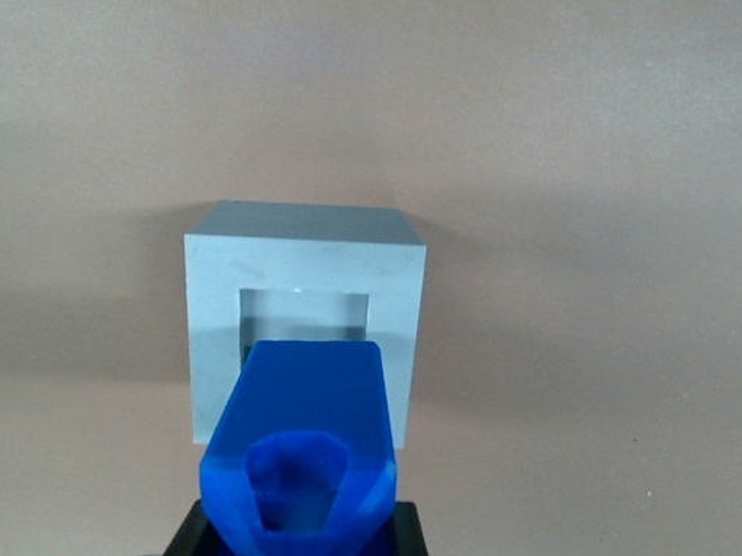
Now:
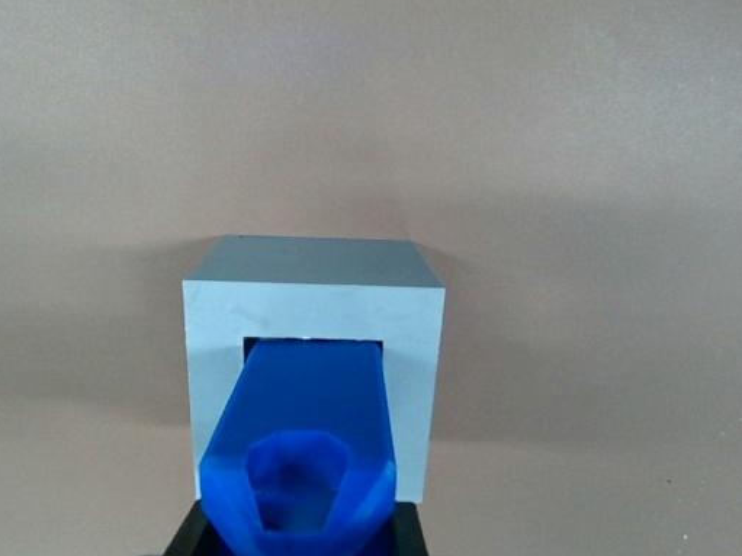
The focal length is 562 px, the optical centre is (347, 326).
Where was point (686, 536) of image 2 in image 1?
[650, 492]
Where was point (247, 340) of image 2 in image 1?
[243, 291]
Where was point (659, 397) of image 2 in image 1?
[627, 359]
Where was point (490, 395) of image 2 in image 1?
[469, 356]
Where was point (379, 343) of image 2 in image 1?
[366, 297]
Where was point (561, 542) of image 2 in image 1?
[534, 497]
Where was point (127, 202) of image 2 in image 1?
[127, 166]
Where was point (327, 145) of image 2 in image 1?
[318, 115]
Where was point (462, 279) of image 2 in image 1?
[443, 244]
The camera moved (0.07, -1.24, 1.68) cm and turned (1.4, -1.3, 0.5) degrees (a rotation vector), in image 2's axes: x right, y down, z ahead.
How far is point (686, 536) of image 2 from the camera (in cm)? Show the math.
In image 1: (650, 492)
Lens distortion: small
Corrected for the turn = (650, 492) rotated by (-1.4, 1.3, -0.5) degrees = (671, 506)
Shift in y = 506 - 536 = -30 px
Pixels from centre = 506 - 326 = 180 px
Depth = (focal length * move down - pixels from centre * move ahead) / shift = (562 * (-1.24) - 180 * 1.68) / (-30) = (-696.88 - 302.4) / (-30) = -999.28 / (-30) = 33.3 cm
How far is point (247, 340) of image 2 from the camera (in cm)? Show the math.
In image 1: (243, 291)
Lens distortion: small
Corrected for the turn = (243, 291) rotated by (-1.4, 1.3, -0.5) degrees = (256, 306)
Shift in y = 306 - 340 = -34 px
Pixels from centre = 306 - 326 = -20 px
Depth = (focal length * move down - pixels from centre * move ahead) / shift = (562 * (-1.24) - (-20) * 1.68) / (-34) = (-696.88 - (-33.6)) / (-34) = -663.28 / (-34) = 19.5 cm
